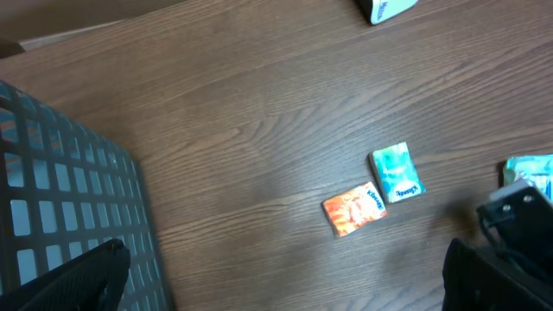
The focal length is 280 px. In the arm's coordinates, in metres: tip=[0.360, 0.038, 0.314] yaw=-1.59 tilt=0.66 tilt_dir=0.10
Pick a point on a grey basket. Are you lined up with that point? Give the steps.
Grey basket: pixel (75, 204)
Where the gripper would land if it went straight down: (295, 222)
Error right in the picture ≈ -0.197 m
Error up in the picture ≈ 0.018 m
Picture right, in the arm's axes = (cos(yaw), sin(yaw)) = (cos(-1.59), sin(-1.59)) = (-0.019, -1.000)
Picture up, in the arm's axes = (-sin(yaw), cos(yaw)) = (1.000, -0.019)
Move = error right × picture right + error up × picture up = -0.197 × (-0.019, -1.000) + 0.018 × (1.000, -0.019) = (0.022, 0.197) m
Target = tip + move = (0.360, 0.038) + (0.022, 0.197) = (0.382, 0.235) m
Distance to move = √(0.022² + 0.197²) = 0.198 m
Lined up (within 0.02 m)? 0.198 ≥ 0.02, so no
